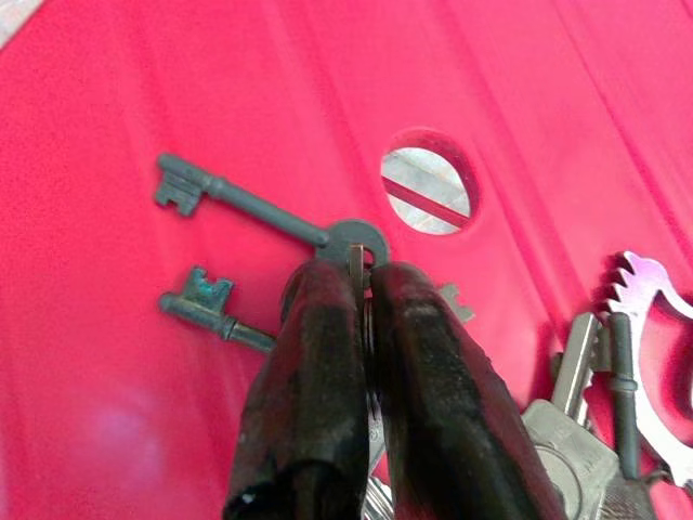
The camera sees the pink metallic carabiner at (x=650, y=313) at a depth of 13.5 cm.
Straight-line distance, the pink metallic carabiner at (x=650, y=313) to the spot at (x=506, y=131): 7.3 cm.
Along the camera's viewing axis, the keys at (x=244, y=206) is 11.4 cm out.
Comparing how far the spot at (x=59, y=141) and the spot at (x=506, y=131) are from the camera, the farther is the spot at (x=506, y=131).
